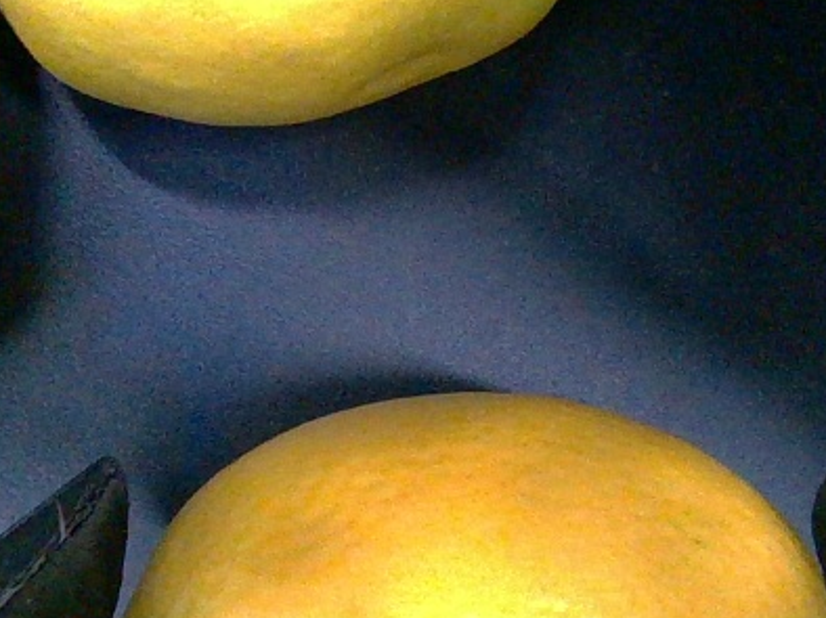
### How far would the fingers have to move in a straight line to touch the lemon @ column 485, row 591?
2.6 cm.

